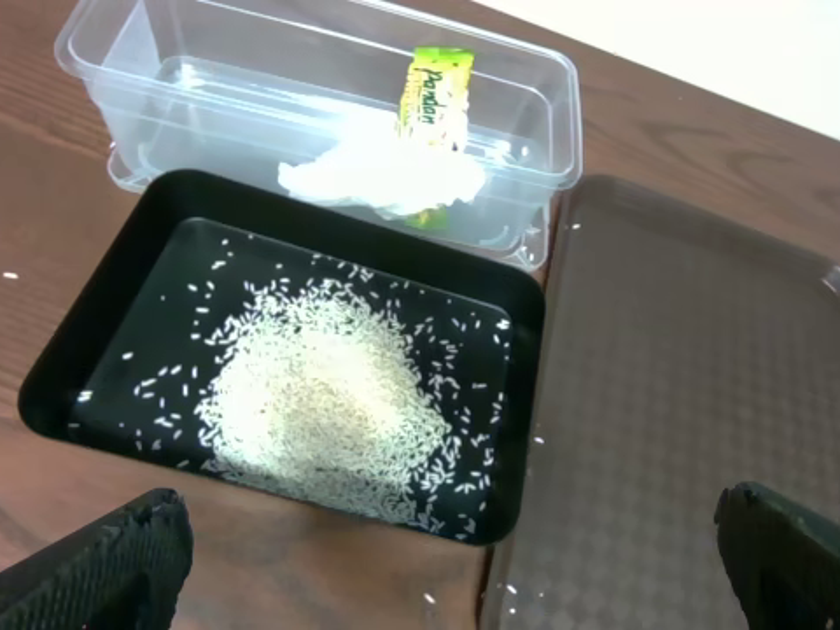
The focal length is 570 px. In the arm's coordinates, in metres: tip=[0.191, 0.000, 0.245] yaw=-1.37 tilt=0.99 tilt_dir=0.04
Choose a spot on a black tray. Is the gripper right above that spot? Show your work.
Black tray: pixel (98, 352)
Going straight down, the gripper lands at: (328, 599)
Error right in the image ≈ -0.152 m
Error up in the image ≈ 0.128 m
Image right, in the arm's axes = (cos(yaw), sin(yaw)) = (cos(-1.37), sin(-1.37)) = (0.199, -0.980)
Image up, in the arm's axes = (-sin(yaw), cos(yaw)) = (0.980, 0.199)
Move = error right × image right + error up × image up = -0.152 × (0.199, -0.980) + 0.128 × (0.980, 0.199) = (0.095, 0.174) m
Target = tip + move = (0.191, 0.000) + (0.095, 0.174) = (0.286, 0.174) m
Length of the move = √(0.095² + 0.174²) = 0.198 m
Lined up (within 0.02 m)? 0.198 ≥ 0.02, so no
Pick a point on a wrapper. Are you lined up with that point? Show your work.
Wrapper: pixel (441, 95)
Going straight down, the gripper lands at: (328, 599)
Error right in the image ≈ 0.038 m
Error up in the image ≈ 0.331 m
Image right, in the arm's axes = (cos(yaw), sin(yaw)) = (cos(-1.37), sin(-1.37)) = (0.199, -0.980)
Image up, in the arm's axes = (-sin(yaw), cos(yaw)) = (0.980, 0.199)
Move = error right × image right + error up × image up = 0.038 × (0.199, -0.980) + 0.331 × (0.980, 0.199) = (0.332, 0.029) m
Target = tip + move = (0.191, 0.000) + (0.332, 0.029) = (0.523, 0.029) m
Length of the move = √(0.332² + 0.029²) = 0.333 m
Lined up (within 0.02 m)? 0.333 ≥ 0.02, so no
